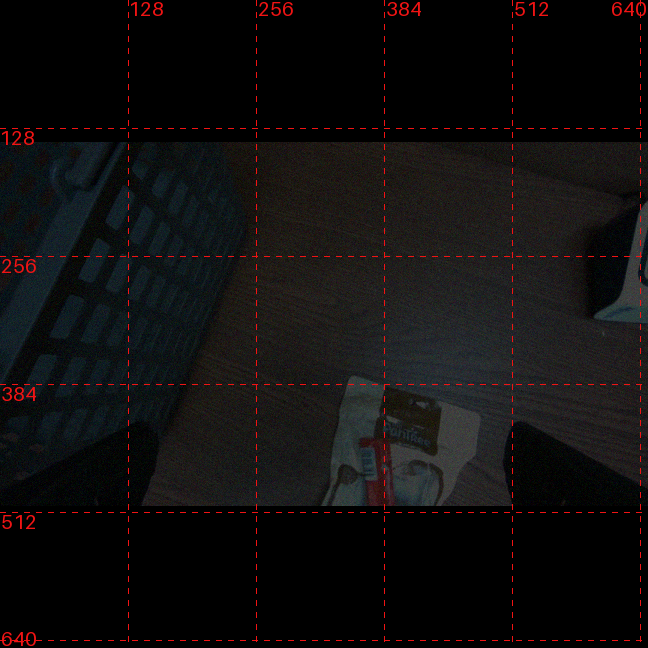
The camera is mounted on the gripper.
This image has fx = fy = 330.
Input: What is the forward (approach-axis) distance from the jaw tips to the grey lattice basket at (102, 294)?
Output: About 120 millimeters.
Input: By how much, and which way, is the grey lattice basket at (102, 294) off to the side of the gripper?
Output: Left: 139 millimeters.
